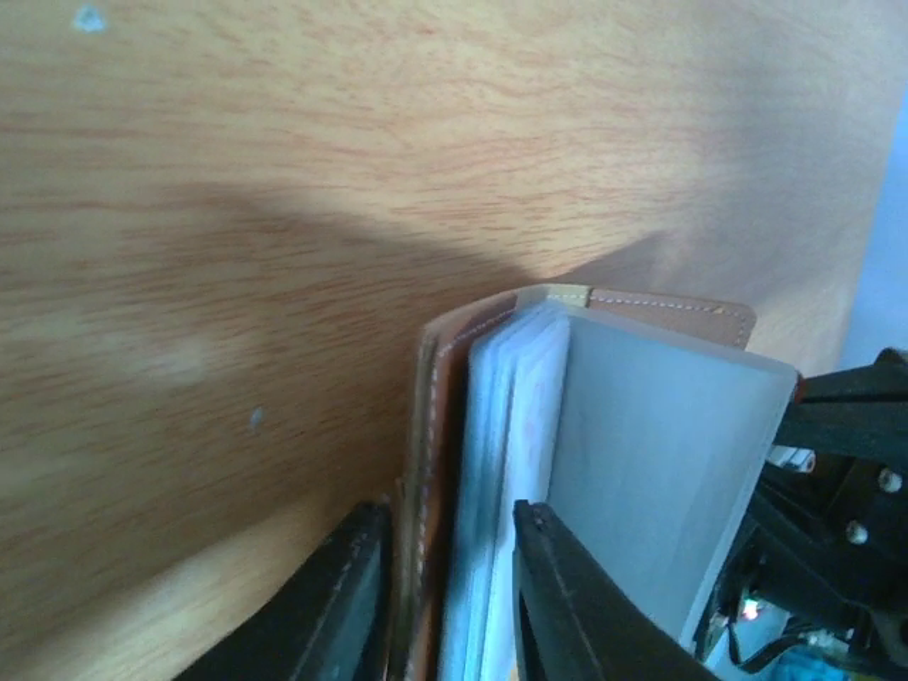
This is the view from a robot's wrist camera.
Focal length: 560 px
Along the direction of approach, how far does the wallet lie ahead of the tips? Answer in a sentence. The along-axis distance from the fingertips to the wallet works out to 0.023m.
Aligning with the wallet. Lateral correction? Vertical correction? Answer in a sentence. The end effector points straight at the wallet after shifting 0.043m right and 0.009m up.
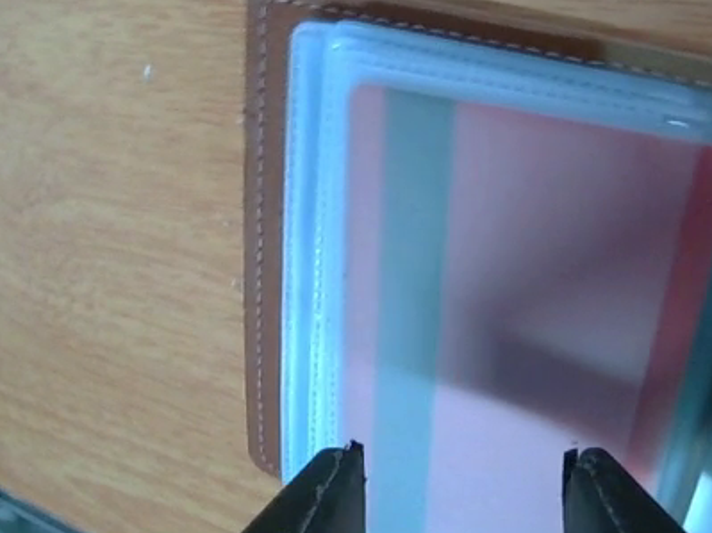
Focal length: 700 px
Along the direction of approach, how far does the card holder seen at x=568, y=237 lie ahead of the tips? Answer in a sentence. The along-axis distance from the fingertips to the card holder seen at x=568, y=237 works out to 0.014m.
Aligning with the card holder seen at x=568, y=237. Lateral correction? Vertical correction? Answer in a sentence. The end effector points straight at the card holder seen at x=568, y=237 after shifting 0.014m right and 0.031m up.
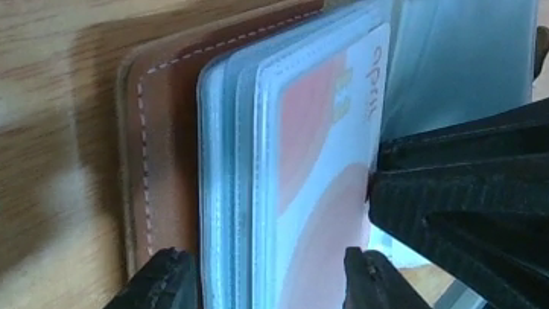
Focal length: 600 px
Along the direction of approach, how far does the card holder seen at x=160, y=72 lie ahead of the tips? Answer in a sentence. The along-axis distance from the fingertips to the card holder seen at x=160, y=72 works out to 0.019m.
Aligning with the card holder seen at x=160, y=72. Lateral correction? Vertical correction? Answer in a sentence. The end effector points straight at the card holder seen at x=160, y=72 after shifting 0.019m left and 0.028m up.
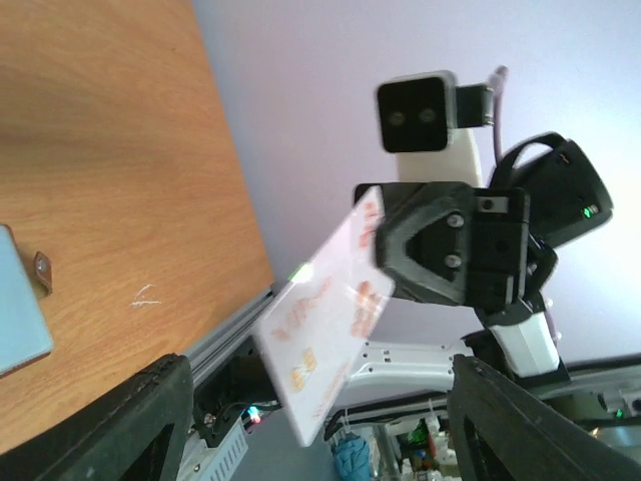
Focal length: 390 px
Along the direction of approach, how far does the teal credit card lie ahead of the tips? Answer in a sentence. The along-axis distance from the fingertips to the teal credit card works out to 0.134m.
